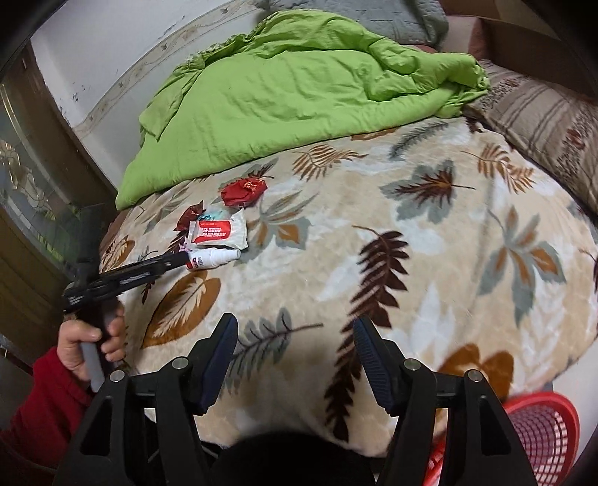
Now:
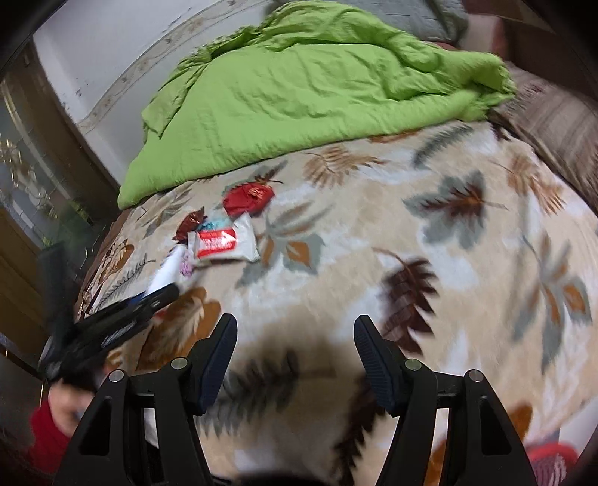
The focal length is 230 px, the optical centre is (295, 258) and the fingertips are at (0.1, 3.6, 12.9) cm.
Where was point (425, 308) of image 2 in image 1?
[399, 270]
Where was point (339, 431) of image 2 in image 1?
[330, 378]
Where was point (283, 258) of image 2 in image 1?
[276, 238]
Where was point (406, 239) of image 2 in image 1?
[382, 217]
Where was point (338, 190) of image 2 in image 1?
[322, 181]
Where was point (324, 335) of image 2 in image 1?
[312, 295]
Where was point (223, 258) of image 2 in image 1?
[219, 245]
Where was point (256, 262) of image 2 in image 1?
[246, 248]
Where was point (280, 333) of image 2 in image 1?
[274, 297]
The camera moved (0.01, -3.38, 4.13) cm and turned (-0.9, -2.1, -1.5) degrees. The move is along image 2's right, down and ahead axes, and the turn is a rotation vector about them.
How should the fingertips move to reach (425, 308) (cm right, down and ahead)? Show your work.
Match in image 1: (399, 270)
Lens distortion: too large to triangulate
Estimated depth ≈ 18.0 cm
Right of the camera ≈ 11.7 cm
Down from the camera ≈ 4.5 cm
Offset = (right, down, depth) - fingertips = (11.7, 4.5, 18.0) - (0.1, 3.6, 12.9) = (11.6, 0.9, 5.1) cm
If I closed now, would that point be between the fingertips? no
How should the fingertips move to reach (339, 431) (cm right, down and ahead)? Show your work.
Match in image 1: (330, 378)
Lens distortion: too large to triangulate
Estimated depth ≈ 14.4 cm
Right of the camera ≈ 3.6 cm
Down from the camera ≈ 13.9 cm
Offset = (right, down, depth) - fingertips = (3.6, 13.9, 14.4) - (0.1, 3.6, 12.9) = (3.5, 10.3, 1.5) cm
If I closed now, would that point be between the fingertips? no
